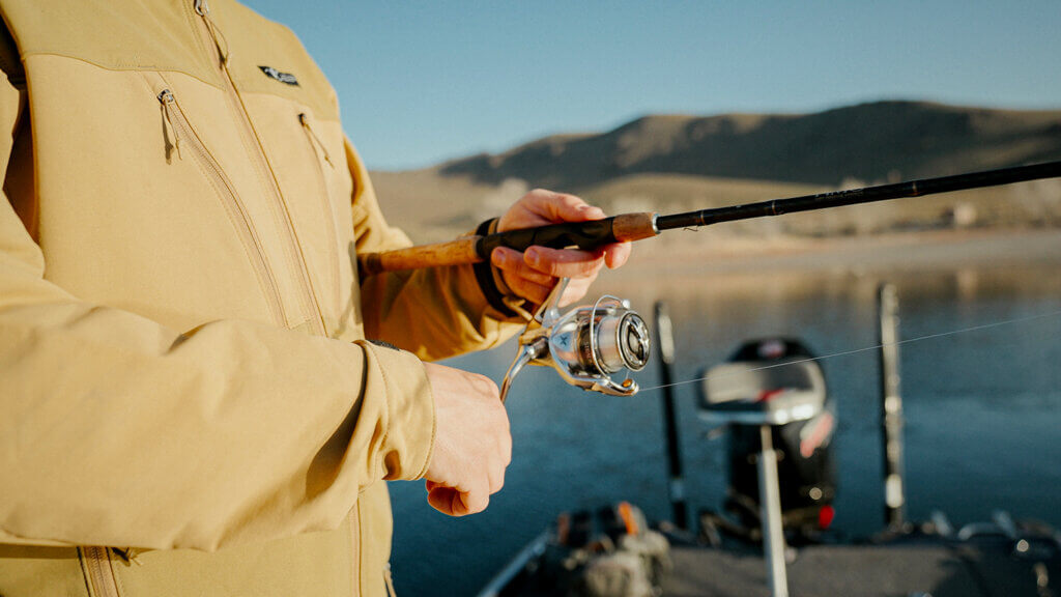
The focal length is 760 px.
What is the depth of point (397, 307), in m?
0.998
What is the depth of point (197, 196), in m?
0.647
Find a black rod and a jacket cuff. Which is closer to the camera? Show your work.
Black rod: pixel (669, 418), depth: about 302.8 cm
Jacket cuff: pixel (403, 414), depth: about 56.5 cm
Compare the depths: 56.5 < 302.8
Answer: jacket cuff
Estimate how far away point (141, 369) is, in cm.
47.7
